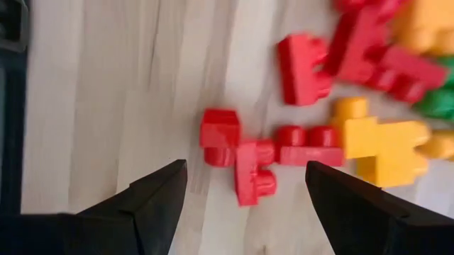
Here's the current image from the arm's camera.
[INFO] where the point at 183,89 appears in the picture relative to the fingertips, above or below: Above.
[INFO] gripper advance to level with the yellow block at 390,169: 100 millimeters.
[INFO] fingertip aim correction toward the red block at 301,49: Right 53 millimeters / up 50 millimeters.
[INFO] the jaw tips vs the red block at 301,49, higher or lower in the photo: Lower.
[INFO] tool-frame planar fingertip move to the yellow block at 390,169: Right 149 millimeters / down 61 millimeters.
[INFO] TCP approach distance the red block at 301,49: 115 millimeters.
